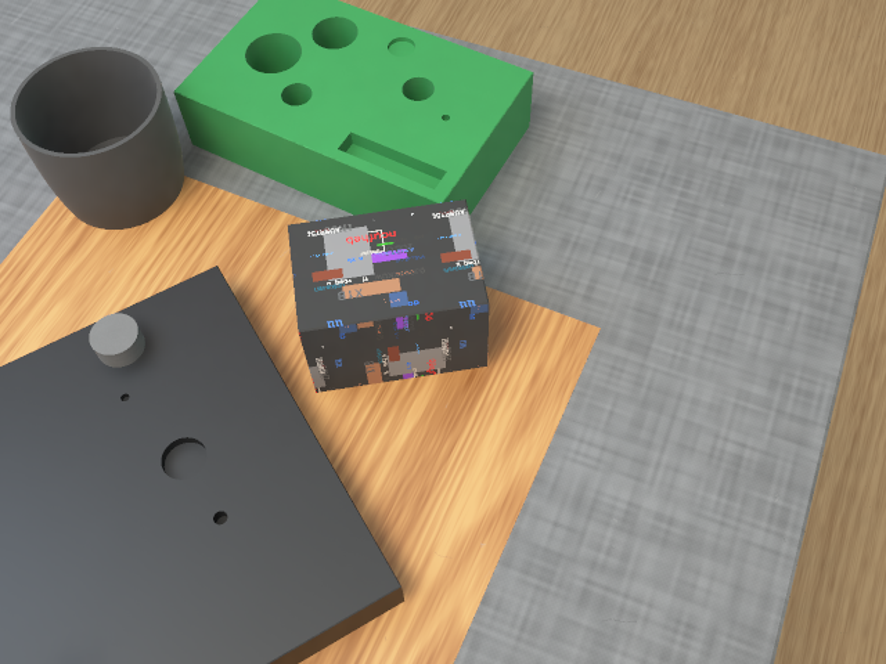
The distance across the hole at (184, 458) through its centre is 2 centimeters.
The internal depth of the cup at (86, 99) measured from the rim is 7 centimeters.
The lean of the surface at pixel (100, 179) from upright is 1°.
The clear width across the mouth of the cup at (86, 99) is 8 centimeters.
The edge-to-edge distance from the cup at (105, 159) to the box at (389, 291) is 10 centimeters.
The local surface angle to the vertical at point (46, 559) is 90°.
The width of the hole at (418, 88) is 2 centimeters.
